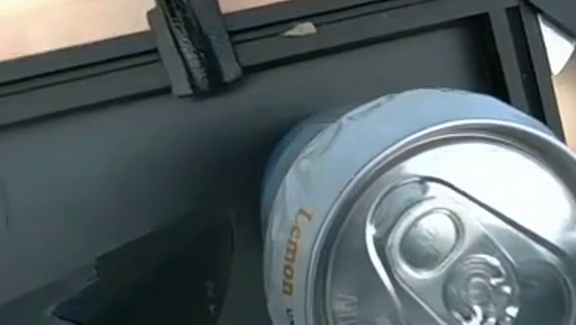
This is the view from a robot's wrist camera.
From the end effector fingertips to the can it is 2.8 cm.
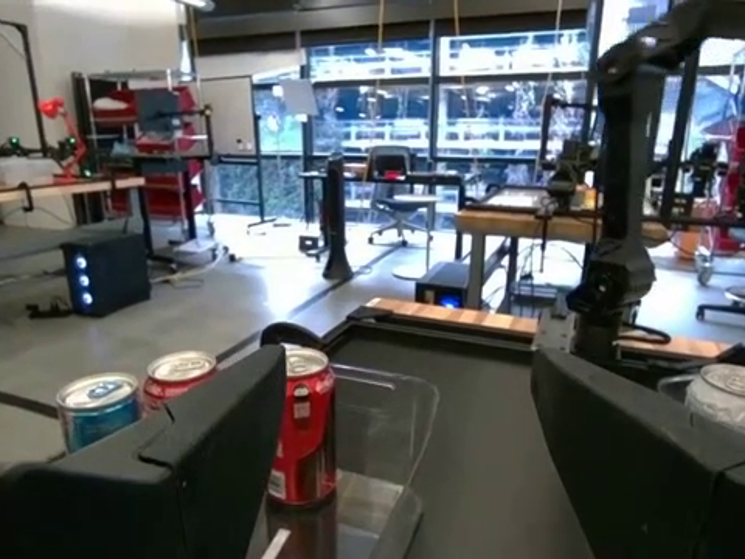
From the end effector fingertips to the red can near [180, 370] it is 34.8 cm.
